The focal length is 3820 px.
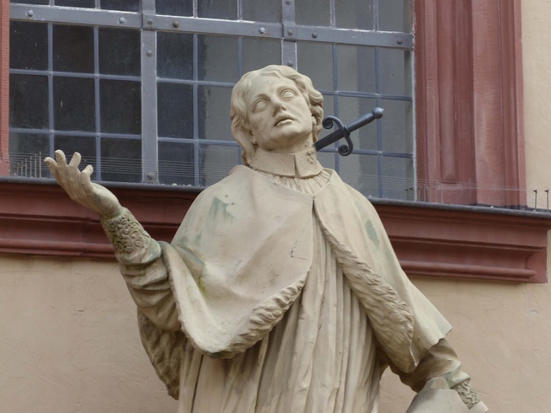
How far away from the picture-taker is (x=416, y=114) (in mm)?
15947

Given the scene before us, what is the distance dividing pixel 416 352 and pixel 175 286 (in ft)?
3.29

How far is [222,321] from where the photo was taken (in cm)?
1258

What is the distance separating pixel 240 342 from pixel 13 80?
10.7 feet

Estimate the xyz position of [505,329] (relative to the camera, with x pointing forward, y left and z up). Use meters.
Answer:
(15.01, -0.90, -0.49)

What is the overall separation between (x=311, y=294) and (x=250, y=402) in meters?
0.43

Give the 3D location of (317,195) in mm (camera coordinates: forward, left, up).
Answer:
(13075, -143, 36)

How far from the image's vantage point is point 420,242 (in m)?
14.9

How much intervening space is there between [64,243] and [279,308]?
80.8 inches

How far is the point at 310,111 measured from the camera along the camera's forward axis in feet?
44.0

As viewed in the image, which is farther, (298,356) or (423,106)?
(423,106)

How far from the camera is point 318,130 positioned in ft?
44.3

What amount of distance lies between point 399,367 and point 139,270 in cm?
104

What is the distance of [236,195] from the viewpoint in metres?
13.1

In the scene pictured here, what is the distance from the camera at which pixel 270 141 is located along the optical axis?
1321 cm

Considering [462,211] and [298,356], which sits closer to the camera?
[298,356]

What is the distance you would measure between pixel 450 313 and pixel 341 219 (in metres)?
2.04

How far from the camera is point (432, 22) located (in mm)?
15999

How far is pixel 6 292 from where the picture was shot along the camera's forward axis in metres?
14.2

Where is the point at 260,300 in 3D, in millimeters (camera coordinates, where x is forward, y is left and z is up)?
(12583, 49, -309)

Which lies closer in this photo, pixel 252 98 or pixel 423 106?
pixel 252 98
